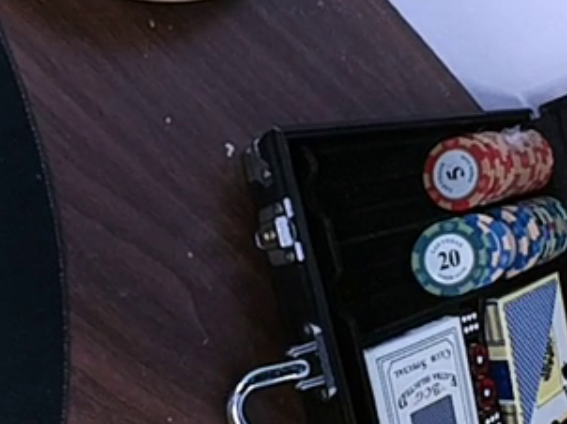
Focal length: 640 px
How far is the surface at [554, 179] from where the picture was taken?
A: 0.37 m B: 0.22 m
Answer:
A
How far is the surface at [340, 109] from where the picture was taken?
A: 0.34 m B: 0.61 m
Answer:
A
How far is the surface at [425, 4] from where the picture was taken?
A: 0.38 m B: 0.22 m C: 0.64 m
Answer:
A
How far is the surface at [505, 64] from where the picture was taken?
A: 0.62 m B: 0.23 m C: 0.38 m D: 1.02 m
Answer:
C
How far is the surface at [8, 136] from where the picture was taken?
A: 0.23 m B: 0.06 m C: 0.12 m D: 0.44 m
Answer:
A
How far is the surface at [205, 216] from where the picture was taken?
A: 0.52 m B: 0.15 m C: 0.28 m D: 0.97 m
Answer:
C
